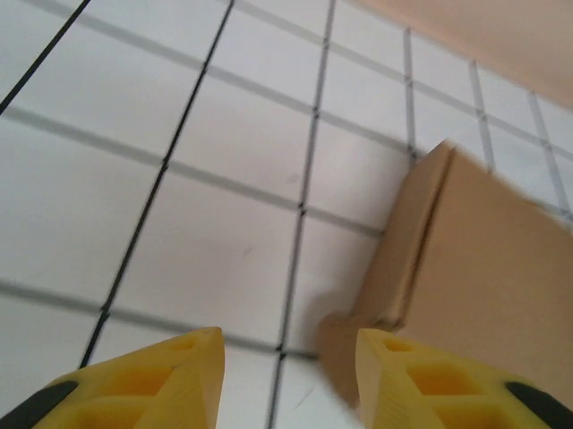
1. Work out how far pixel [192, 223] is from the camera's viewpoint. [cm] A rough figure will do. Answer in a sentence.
Relative to the camera, pixel [192, 223] sits at a depth of 22 cm.
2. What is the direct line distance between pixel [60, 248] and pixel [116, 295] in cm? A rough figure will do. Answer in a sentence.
The actual distance between pixel [60, 248] and pixel [116, 295] is close to 4 cm.
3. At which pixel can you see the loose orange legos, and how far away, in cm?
The camera can't see the loose orange legos from here.
